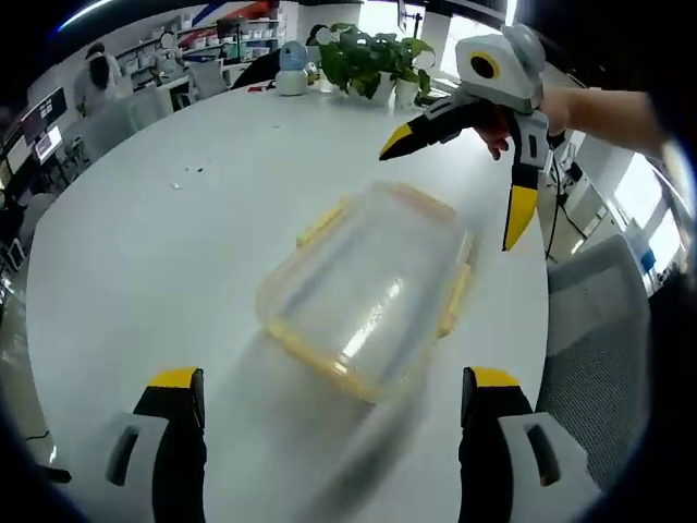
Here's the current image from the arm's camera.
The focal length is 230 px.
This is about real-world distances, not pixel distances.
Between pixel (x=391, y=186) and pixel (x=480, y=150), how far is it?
approximately 0.436 m
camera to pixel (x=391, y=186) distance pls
approximately 0.329 m
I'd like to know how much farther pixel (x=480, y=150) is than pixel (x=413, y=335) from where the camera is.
approximately 0.325 m
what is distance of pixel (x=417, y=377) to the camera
approximately 0.176 m
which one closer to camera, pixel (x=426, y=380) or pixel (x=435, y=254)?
pixel (x=426, y=380)
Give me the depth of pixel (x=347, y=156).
approximately 0.371 m
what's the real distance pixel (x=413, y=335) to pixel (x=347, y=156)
approximately 0.310 m
